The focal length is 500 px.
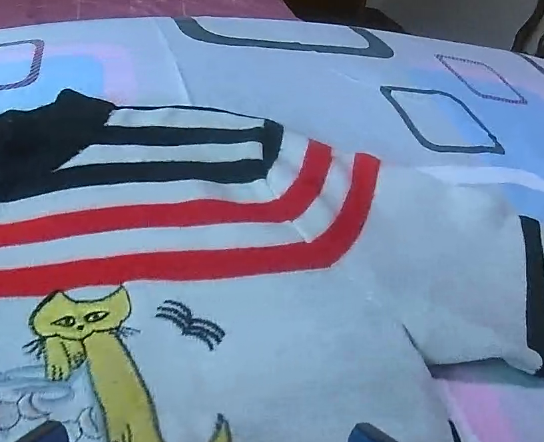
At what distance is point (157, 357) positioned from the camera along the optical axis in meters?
0.196

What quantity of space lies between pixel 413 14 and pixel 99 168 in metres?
2.939

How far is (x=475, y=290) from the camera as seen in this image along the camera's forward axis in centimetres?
27.0

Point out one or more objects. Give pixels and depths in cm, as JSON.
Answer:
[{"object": "small white sweater", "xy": [62, 286], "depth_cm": 21.2}, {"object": "yellow cat", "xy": [116, 386], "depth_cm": 18.1}]

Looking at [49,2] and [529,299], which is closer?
[529,299]

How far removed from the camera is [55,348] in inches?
7.41

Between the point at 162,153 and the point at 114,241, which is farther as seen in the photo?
the point at 162,153

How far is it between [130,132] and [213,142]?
2.08 inches

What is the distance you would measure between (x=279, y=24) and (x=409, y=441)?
459 millimetres

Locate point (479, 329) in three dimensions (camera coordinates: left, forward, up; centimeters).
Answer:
(-11.5, 24.8, -5.4)

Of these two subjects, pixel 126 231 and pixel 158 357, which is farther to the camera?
pixel 126 231

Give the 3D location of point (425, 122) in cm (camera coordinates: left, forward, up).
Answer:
(-13.4, 41.1, 8.8)

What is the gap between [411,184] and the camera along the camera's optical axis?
334mm

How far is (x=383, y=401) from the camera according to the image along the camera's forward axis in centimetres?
20.1

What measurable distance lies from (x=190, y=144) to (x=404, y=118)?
0.647ft

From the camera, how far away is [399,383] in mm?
211

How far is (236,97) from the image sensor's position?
37.4 centimetres

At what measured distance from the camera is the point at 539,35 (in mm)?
1879
